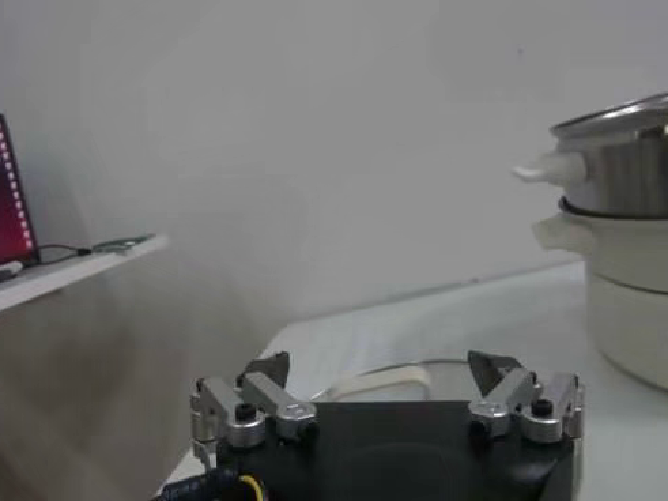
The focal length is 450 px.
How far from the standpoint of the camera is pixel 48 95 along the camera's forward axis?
2.634ft

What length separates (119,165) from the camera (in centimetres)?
80.8

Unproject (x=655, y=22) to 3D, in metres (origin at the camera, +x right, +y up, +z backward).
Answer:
(0.434, 0.308, -0.579)

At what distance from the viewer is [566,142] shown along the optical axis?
0.361 m

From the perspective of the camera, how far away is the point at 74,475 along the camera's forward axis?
1028mm

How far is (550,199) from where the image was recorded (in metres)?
0.663

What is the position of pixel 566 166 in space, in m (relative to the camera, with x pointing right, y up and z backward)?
(0.187, 0.067, -0.349)

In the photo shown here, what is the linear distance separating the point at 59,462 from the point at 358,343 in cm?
85.3

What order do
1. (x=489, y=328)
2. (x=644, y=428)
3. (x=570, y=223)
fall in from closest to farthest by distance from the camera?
1. (x=644, y=428)
2. (x=570, y=223)
3. (x=489, y=328)

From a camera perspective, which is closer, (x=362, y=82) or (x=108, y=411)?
(x=362, y=82)

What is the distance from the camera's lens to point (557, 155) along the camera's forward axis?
362mm

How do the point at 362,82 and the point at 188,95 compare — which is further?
the point at 188,95

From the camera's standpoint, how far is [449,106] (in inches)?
26.13

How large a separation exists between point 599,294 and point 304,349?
1.319 feet

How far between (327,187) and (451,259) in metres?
0.233

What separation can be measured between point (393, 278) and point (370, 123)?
0.253 meters

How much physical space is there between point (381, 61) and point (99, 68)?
1.561 feet

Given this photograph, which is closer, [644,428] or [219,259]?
[644,428]

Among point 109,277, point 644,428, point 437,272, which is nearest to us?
point 644,428

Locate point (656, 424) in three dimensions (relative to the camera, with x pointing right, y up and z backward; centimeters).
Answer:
(23.6, -12.7, -31.1)

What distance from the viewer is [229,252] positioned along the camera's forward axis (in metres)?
0.802

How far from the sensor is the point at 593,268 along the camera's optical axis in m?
0.375

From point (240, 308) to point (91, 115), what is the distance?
1.386 ft
